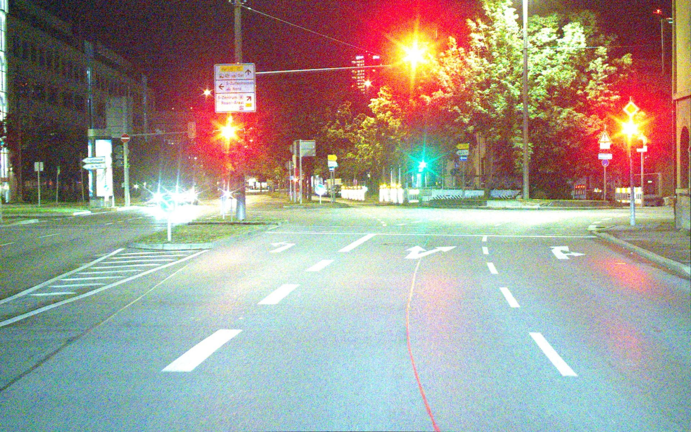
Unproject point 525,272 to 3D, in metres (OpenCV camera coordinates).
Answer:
(3.28, 1.09, 22.12)

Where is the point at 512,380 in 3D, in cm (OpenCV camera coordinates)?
(136, 135, 993)

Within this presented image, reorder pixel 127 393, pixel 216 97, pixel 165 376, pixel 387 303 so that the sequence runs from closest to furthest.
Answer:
pixel 127 393 < pixel 165 376 < pixel 387 303 < pixel 216 97

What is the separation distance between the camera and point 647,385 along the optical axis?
980 centimetres

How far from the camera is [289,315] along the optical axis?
1474cm

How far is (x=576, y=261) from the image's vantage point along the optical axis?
25.1 m

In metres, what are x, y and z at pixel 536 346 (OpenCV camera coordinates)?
(1.88, 1.30, 12.00)

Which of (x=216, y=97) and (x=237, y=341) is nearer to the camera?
(x=237, y=341)

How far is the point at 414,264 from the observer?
23819mm

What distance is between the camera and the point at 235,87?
1768 inches

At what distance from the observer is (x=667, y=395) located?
9.34 meters

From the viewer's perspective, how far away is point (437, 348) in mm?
11862

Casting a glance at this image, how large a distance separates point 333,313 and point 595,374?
5.22 metres

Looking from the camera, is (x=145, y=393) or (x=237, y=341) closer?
(x=145, y=393)

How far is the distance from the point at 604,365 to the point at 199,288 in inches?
341

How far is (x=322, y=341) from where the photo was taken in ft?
40.1

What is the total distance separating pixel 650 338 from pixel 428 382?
3905mm

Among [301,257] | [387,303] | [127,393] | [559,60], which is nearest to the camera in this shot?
[127,393]

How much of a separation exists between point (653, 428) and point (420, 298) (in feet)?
30.4

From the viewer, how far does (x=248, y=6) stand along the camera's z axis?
44882 mm

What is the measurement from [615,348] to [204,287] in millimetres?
7766

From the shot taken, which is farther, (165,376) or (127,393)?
(165,376)

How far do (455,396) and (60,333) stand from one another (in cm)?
504
